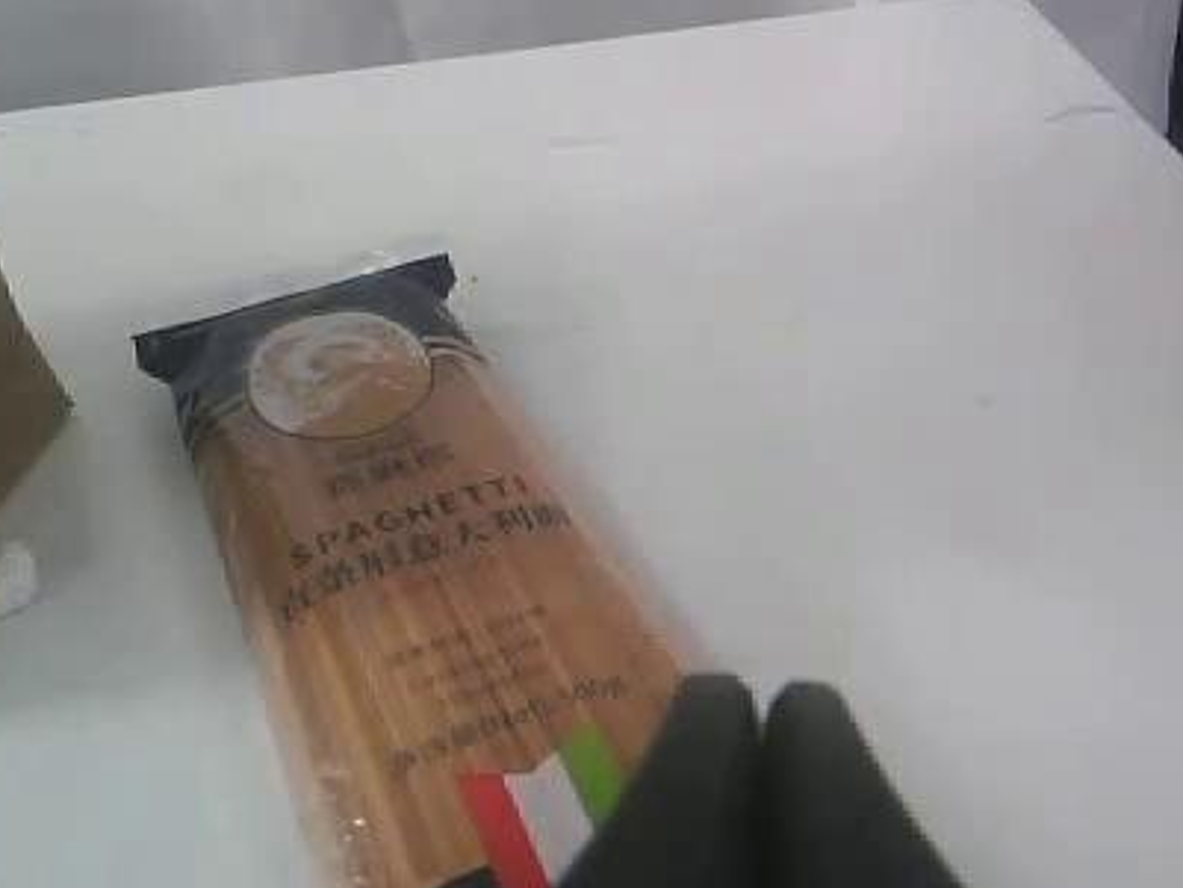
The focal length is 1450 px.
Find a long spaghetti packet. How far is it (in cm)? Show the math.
Location: (470, 671)
Edges: (265, 691), (621, 574)
Size in pixels = sqrt((621 - 265)**2 + (691 - 574)**2) = 375 px
True size ~ 8.6 cm
Distance from the camera = focal length * true size / size in pixels = 1450 * 8.6 / 375 = 33.3 cm
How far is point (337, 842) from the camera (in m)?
0.297
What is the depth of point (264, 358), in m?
0.426
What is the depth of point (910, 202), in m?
0.549
